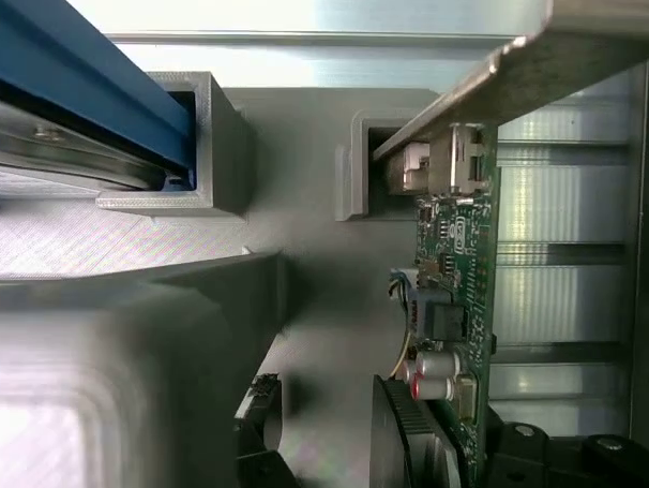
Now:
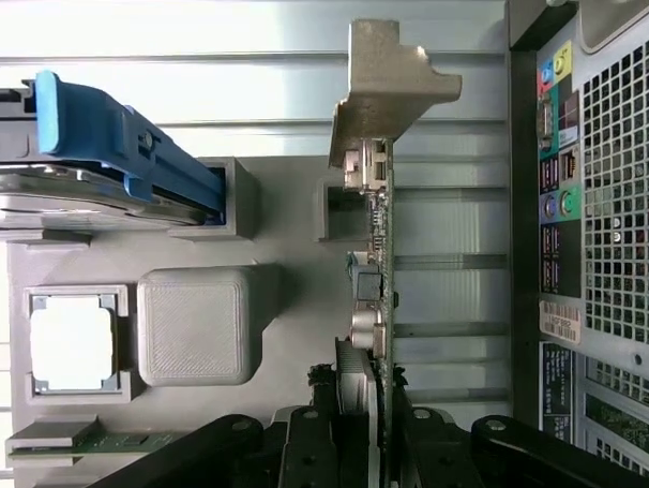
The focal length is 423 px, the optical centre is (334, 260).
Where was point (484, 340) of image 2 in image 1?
[580, 369]
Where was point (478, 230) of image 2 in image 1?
[579, 207]
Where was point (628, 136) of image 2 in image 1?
out of view
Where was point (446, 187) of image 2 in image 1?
[535, 142]
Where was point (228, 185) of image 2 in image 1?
[200, 121]
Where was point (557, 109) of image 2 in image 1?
out of view
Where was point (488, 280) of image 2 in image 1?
[591, 281]
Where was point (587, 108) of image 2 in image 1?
out of view
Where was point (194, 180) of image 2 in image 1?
[125, 94]
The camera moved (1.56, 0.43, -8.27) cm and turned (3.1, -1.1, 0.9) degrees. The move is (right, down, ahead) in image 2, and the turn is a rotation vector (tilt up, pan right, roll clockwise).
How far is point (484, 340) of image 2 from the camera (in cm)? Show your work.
Match in image 1: (580, 369)
Lens distortion: small
Corrected for the turn = (580, 369) rotated by (-3.1, 1.1, -0.9) degrees = (597, 391)
Disparity in x = 597 - 484 = 113 px
Pixels from centre = 597 - 334 = 263 px
Depth = (focal length * move right - pixels from centre * move ahead) / disparity = (423 * 1.56 - 263 * (-8.27)) / 113 = (659.88 - (-2175.01)) / 113 = 2834.89 / 113 = 25.1 cm
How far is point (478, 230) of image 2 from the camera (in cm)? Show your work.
Match in image 1: (579, 207)
Lens distortion: small
Corrected for the turn = (579, 207) rotated by (-3.1, 1.1, -0.9) degrees = (588, 226)
Disparity in x = 588 - 478 = 110 px
Pixels from centre = 588 - 334 = 254 px
Depth = (focal length * move right - pixels from centre * move ahead) / disparity = (423 * 1.56 - 254 * (-8.27)) / 110 = (659.88 - (-2100.58)) / 110 = 2760.46 / 110 = 25.1 cm
